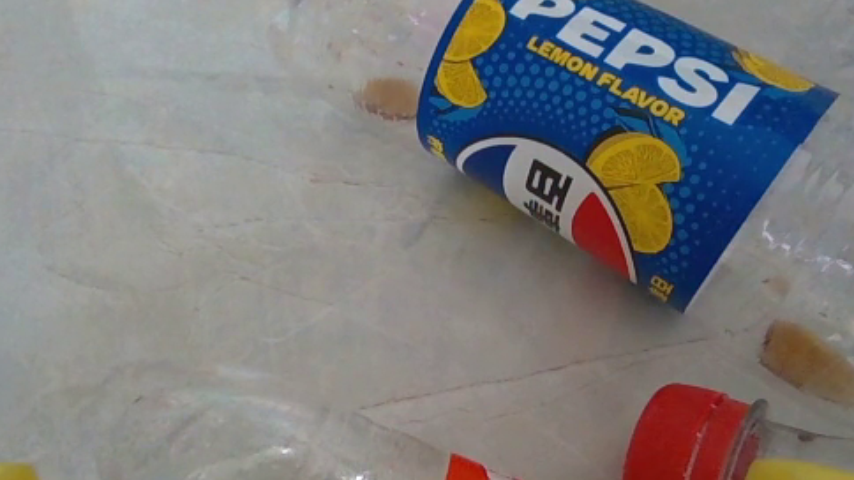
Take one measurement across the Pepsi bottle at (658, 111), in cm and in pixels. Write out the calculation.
Actual span ~ 5.2 cm
Edges: (579, 242), (705, 34)
Apparent span = sqrt((705 - 579)**2 + (242 - 34)**2) = 243 px
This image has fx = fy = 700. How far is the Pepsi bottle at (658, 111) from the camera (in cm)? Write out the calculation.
Depth = focal length * actual span / apparent span = 700 * 5.2 / 243 = 15.0 cm
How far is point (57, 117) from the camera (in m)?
0.216
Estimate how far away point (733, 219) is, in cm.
13.5
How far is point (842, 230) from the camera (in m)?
0.140
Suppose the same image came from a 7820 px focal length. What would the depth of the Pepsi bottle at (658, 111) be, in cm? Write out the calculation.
Depth = focal length * actual span / apparent span = 7820 * 5.2 / 243 = 167.3 cm
